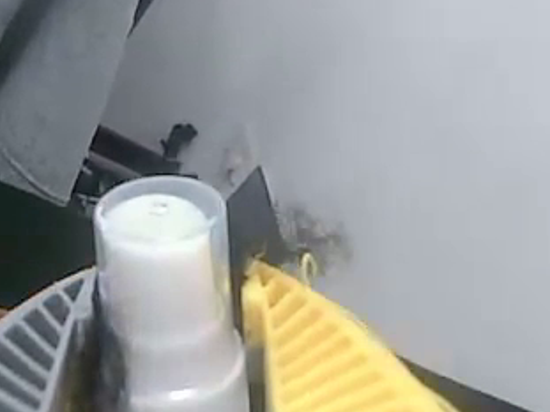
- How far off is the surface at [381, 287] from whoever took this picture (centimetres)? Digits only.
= 137
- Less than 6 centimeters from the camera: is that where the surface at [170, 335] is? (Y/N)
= N
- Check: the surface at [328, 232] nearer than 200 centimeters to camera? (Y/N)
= Y
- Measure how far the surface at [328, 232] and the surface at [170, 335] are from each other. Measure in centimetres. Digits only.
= 142
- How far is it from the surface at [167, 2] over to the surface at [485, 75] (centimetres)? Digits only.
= 114
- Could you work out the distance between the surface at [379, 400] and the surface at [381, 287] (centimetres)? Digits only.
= 129
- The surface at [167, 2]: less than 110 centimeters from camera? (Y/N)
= N
